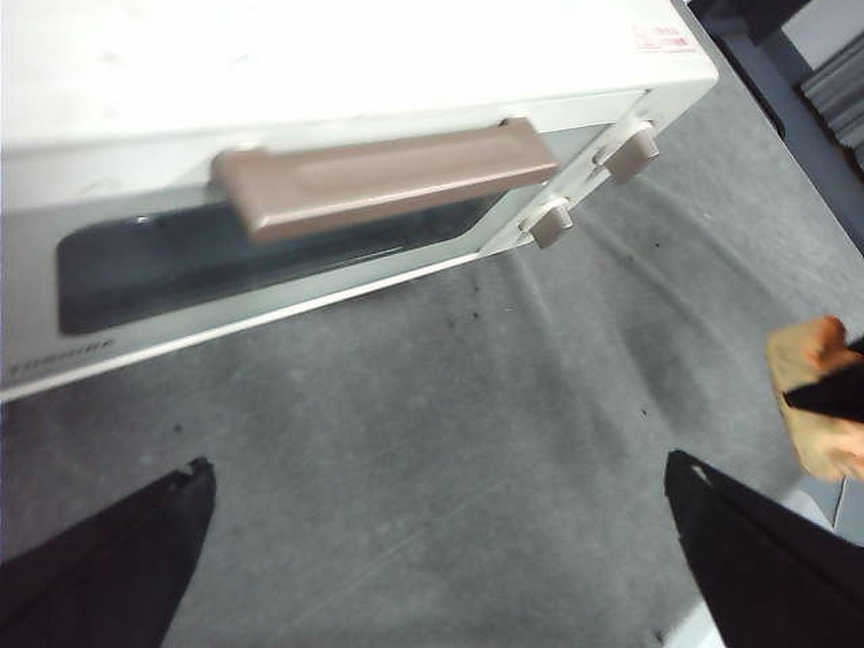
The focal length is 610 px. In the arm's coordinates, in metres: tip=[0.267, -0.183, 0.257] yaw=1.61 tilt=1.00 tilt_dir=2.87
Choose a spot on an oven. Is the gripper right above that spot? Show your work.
Oven: at (339, 81)
Where the gripper would land: (241, 619)
Gap right in the image ~ -0.028 m (measured in the arm's xy plane; from this camera angle, the point appears right of the landing spot)
Gap up in the image ~ 0.130 m
Image right, in the arm's axes = (cos(yaw), sin(yaw)) = (cos(1.61), sin(1.61)) = (-0.039, 0.999)
Image up, in the arm's axes = (-sin(yaw), cos(yaw)) = (-0.999, -0.039)
Move = gap right * image right + gap up * image up = -0.028 * (-0.039, 0.999) + 0.130 * (-0.999, -0.039) = (-0.129, -0.033) m
Goal = tip + move = (0.267, -0.183) + (-0.129, -0.033) = (0.138, -0.216) m
Length of the move = sqrt((-0.129)**2 + (-0.033)**2) = 0.133 m
Lined up (within 0.02 m)? 0.133 >= 0.02, so no
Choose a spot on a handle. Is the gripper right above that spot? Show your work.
Handle: at (385, 177)
Where the gripper would land: (241, 619)
Gap right in the image ~ -0.006 m (measured in the arm's xy plane; from this camera angle, the point appears right of the landing spot)
Gap up in the image ~ 0.111 m
Image right, in the arm's axes = (cos(yaw), sin(yaw)) = (cos(1.61), sin(1.61)) = (-0.039, 0.999)
Image up, in the arm's axes = (-sin(yaw), cos(yaw)) = (-0.999, -0.039)
Move = gap right * image right + gap up * image up = -0.006 * (-0.039, 0.999) + 0.111 * (-0.999, -0.039) = (-0.111, -0.010) m
Goal = tip + move = (0.267, -0.183) + (-0.111, -0.010) = (0.156, -0.193) m
Length of the move = sqrt((-0.111)**2 + (-0.010)**2) = 0.111 m
Lined up (within 0.02 m)? 0.111 >= 0.02, so no
